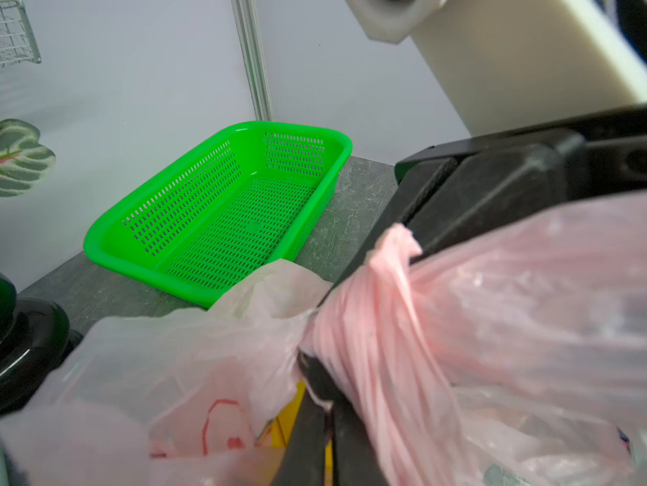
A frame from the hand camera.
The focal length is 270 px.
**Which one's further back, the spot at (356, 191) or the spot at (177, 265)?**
The spot at (356, 191) is the farther one.

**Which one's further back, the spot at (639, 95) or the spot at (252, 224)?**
The spot at (252, 224) is the farther one.

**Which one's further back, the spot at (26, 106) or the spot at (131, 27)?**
The spot at (131, 27) is the farther one.

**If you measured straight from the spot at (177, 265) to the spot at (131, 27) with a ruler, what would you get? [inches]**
~15.3 inches

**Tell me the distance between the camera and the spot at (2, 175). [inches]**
The camera is 8.2 inches from the spot at (2, 175).

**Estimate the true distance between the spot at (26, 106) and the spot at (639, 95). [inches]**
The distance is about 24.2 inches.

